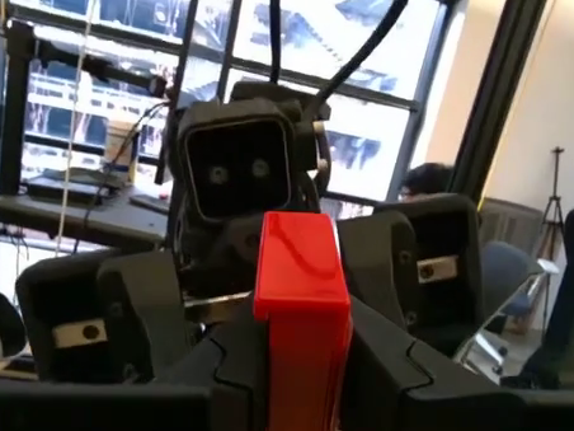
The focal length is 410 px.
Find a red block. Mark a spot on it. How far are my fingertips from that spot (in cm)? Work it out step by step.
Where the fingertips would meet: at (295, 304), depth ≈ 11.0 cm
Red block: at (300, 293), depth ≈ 7.8 cm
Ahead = object depth − fingertip depth = 7.8 − 11.0 = -3.2 cm
Right of the fingertips ≈ -0.2 cm
Down from the fingertips ≈ -0.8 cm
Straight-line distance = √(ahead² + right² + down²) = √((-3.2)² + (-0.2)² + (-0.8)²) = 3.3 cm
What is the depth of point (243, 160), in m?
0.173
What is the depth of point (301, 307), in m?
0.076
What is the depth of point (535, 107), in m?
3.061
